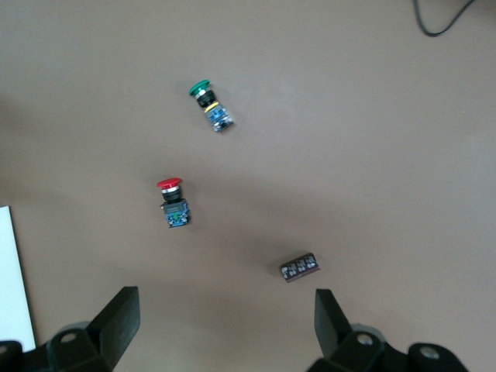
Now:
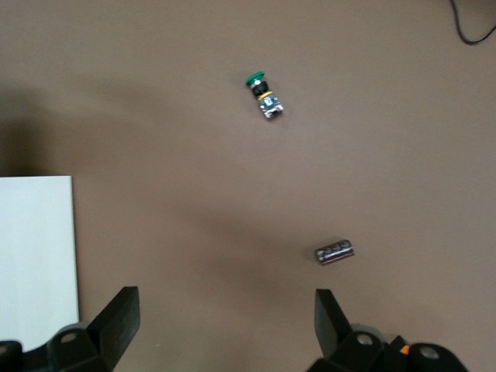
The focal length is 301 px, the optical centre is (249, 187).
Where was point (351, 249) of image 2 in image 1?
[316, 264]
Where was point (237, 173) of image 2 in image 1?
[190, 191]
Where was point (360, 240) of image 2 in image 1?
[325, 253]
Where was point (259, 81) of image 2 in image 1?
[204, 91]
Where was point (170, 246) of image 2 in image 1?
[126, 273]
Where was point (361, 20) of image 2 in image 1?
[313, 14]
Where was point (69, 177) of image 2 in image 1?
[6, 208]
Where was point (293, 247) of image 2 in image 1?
[256, 265]
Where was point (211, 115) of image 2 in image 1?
[156, 129]
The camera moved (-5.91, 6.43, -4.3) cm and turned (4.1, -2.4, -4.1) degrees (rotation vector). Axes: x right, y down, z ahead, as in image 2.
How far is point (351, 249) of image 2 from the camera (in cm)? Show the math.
In image 1: (316, 264)
Lens distortion: small
Without the rotation = (316, 264) rotated by (-4.1, 2.4, 4.1) degrees = (324, 294)
Shift in y = 294 − 249 = 45 px
Pixels from centre = 294 − 187 = 107 px
Depth = (focal length × move down − pixels from centre × move ahead) ÷ shift = (301 × 6.43 − 107 × (-4.3)) ÷ 45 = (1935.43 − (-460.1)) ÷ 45 = 2395.53 ÷ 45 = 53.2 cm
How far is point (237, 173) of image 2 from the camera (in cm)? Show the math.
In image 1: (190, 191)
Lens distortion: small
Without the rotation = (190, 191) rotated by (-4.1, 2.4, 4.1) degrees = (202, 209)
Shift in y = 209 − 173 = 36 px
Pixels from centre = 209 − 187 = 22 px
Depth = (focal length × move down − pixels from centre × move ahead) ÷ shift = (301 × 6.43 − 22 × (-4.3)) ÷ 36 = (1935.43 − (-94.6)) ÷ 36 = 2030.03 ÷ 36 = 56.4 cm
